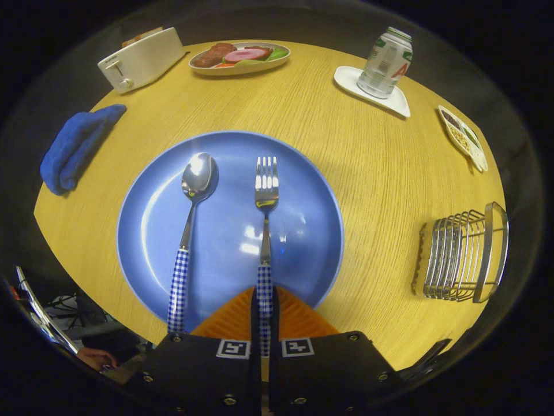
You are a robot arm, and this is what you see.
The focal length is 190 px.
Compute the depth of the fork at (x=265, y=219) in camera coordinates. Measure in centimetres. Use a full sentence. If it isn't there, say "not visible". The distance between the lens and the fork at (x=265, y=219) is 15.9 cm.
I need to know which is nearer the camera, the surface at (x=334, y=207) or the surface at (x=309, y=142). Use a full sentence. Of the surface at (x=334, y=207) and the surface at (x=309, y=142), the one in front from the camera's view is the surface at (x=334, y=207).
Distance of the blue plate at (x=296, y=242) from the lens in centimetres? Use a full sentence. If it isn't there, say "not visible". The distance from the camera to the blue plate at (x=296, y=242) comes out to 15.6 cm.
